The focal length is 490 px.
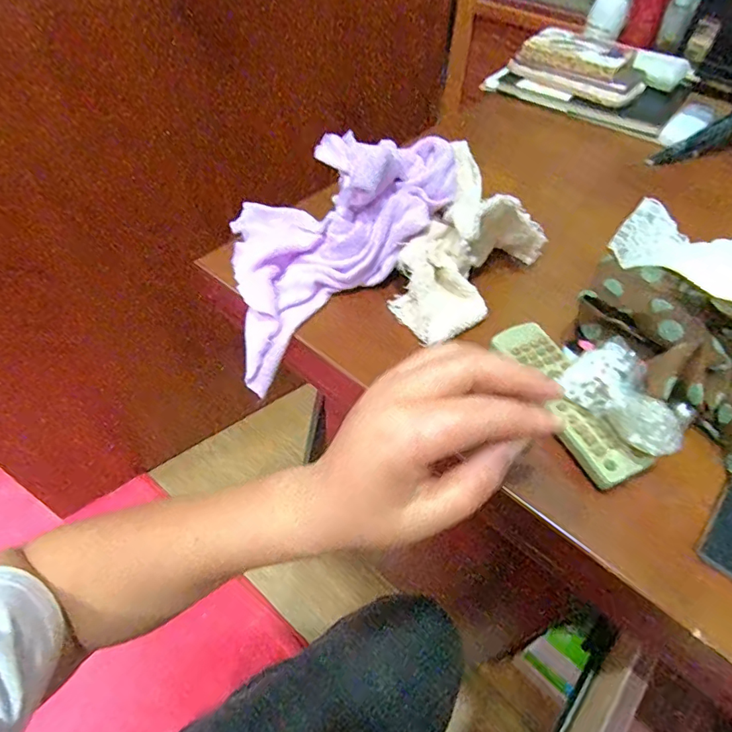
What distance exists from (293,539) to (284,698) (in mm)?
296

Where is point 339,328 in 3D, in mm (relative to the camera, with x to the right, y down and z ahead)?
(-22, -31, 405)

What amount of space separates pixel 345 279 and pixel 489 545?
0.69 meters

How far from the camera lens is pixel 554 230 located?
0.66 m

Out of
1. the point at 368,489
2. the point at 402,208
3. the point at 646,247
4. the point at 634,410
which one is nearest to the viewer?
the point at 368,489

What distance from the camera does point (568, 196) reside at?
2.072 ft

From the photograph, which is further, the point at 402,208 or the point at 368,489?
the point at 402,208

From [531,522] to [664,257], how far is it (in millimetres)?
586

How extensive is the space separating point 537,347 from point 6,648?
0.34m

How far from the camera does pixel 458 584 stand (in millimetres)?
888

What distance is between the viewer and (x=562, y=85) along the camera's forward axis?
0.60 meters

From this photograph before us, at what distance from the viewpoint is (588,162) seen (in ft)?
1.99

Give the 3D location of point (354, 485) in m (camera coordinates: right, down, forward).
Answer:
(-0.006, 0.057, 0.232)

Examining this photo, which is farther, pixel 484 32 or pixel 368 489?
pixel 484 32

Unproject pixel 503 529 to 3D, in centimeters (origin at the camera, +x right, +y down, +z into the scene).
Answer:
(25.1, 29.8, 88.4)

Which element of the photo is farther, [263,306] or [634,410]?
[263,306]

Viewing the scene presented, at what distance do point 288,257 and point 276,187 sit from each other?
1.896 feet

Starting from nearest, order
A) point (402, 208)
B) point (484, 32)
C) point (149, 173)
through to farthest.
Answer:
point (402, 208) < point (149, 173) < point (484, 32)

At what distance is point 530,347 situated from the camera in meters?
0.34

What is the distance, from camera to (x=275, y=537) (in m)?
0.27

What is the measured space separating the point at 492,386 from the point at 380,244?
0.18 metres

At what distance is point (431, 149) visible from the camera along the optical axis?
0.38 metres

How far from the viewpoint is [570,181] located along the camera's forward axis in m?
0.62
